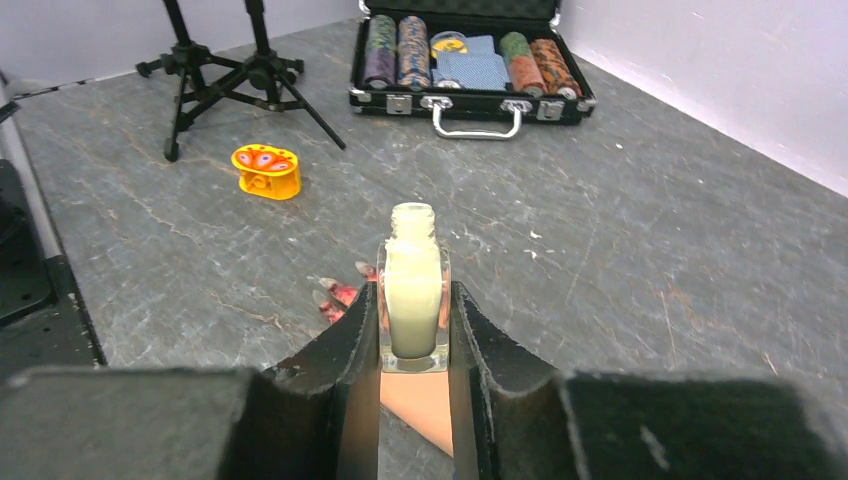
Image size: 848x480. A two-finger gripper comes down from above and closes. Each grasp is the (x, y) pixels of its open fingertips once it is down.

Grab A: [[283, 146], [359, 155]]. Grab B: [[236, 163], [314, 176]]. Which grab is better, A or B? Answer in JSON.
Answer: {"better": "B", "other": "misses"}

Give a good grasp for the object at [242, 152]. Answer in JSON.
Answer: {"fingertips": [[225, 171], [305, 197]]}

